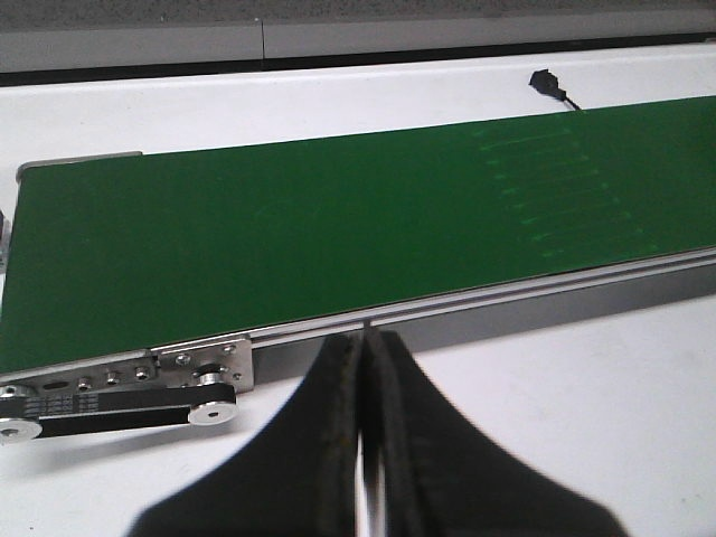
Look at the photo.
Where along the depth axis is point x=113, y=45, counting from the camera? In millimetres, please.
510 mm
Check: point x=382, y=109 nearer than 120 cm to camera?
Yes
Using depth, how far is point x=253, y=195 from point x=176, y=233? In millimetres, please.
56 mm
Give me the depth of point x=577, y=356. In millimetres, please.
390 mm
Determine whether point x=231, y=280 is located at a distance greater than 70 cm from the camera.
No
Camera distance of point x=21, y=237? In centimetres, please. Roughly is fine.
33 cm
